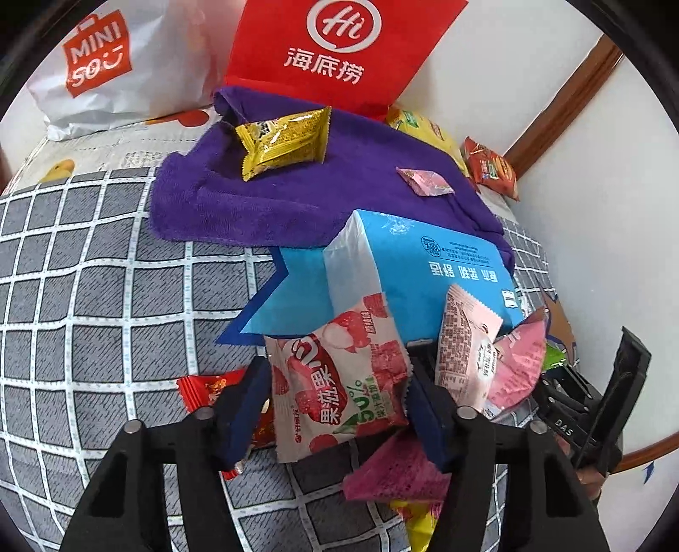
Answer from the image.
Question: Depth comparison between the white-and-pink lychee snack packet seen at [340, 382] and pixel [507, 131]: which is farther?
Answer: Pixel [507, 131].

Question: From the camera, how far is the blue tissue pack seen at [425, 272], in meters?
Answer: Depth: 0.145 meters.

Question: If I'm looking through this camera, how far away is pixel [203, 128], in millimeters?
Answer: Roughly 221 millimeters from the viewpoint.

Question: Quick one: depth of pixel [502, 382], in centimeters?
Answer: Somewhere near 12.9 centimeters.

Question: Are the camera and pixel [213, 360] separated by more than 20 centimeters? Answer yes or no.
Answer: no

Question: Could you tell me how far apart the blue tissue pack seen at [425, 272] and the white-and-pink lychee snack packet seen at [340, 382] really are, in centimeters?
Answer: I get 8.2 centimeters.

